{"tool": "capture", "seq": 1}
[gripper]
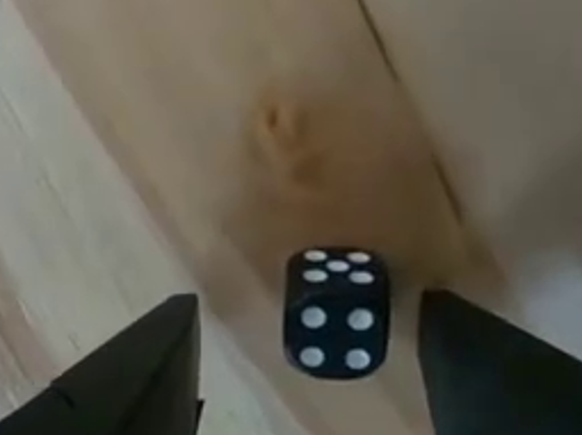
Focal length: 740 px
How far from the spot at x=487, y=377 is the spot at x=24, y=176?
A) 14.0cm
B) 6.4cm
B)
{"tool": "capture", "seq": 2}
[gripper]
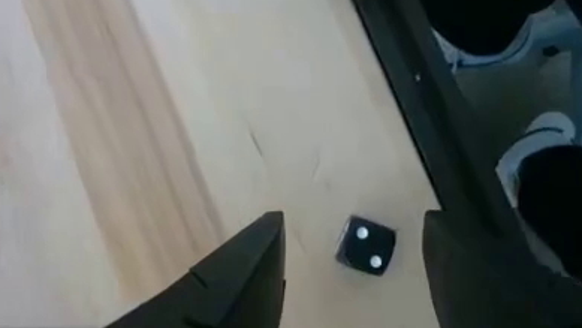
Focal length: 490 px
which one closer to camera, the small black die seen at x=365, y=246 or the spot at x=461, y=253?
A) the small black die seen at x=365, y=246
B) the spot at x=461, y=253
B)
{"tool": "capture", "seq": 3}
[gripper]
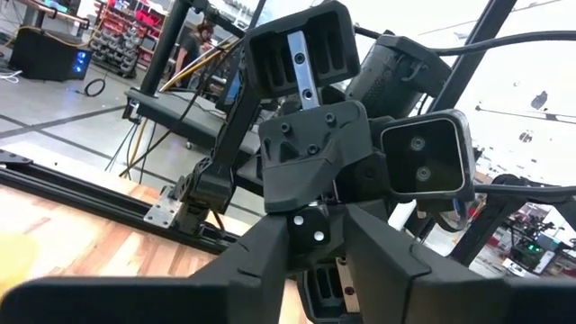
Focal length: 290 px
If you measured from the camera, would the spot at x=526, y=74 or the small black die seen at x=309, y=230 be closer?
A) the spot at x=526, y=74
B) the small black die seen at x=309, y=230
B)
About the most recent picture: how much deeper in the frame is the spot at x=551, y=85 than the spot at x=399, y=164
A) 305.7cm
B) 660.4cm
A)
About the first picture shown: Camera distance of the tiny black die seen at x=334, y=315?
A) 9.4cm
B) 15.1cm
A)
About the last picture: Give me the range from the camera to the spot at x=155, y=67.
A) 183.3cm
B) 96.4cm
B)
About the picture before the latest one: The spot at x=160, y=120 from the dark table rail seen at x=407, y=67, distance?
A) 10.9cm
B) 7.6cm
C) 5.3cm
B)
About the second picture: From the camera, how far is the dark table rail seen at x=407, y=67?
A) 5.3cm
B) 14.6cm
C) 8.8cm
B)
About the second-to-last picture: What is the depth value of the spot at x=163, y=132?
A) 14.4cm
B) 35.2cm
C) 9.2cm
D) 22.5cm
A)
